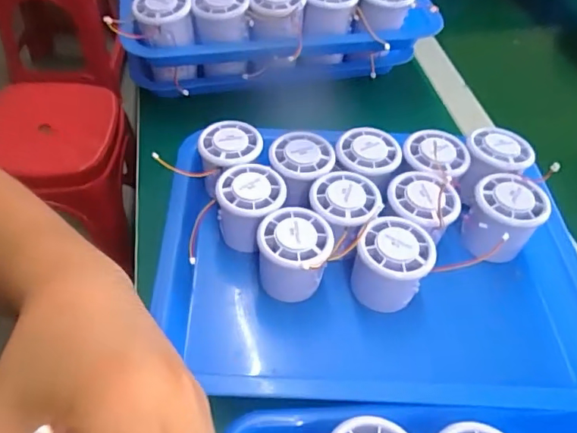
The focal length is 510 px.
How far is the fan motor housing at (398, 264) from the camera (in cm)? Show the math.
Opposite edges: (391, 215), (391, 313)
True size ≈ 7.6 cm
Size in pixels = 313 - 215 = 98 px
Depth = focal length · true size / size in pixels = 510 · 7.6 / 98 = 39.6 cm
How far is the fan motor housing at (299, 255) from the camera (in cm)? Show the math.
Opposite edges: (295, 207), (295, 303)
True size ≈ 7.6 cm
Size in pixels = 303 - 207 = 96 px
Depth = focal length · true size / size in pixels = 510 · 7.6 / 96 = 40.4 cm
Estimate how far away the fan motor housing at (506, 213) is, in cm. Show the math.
Opposite edges: (462, 218), (549, 218)
True size ≈ 7.2 cm
Size in pixels = 549 - 462 = 87 px
Depth = focal length · true size / size in pixels = 510 · 7.2 / 87 = 42.2 cm
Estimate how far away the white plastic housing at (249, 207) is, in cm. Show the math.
Opposite edges: (251, 163), (251, 253)
True size ≈ 7.6 cm
Size in pixels = 253 - 163 = 90 px
Depth = focal length · true size / size in pixels = 510 · 7.6 / 90 = 43.1 cm
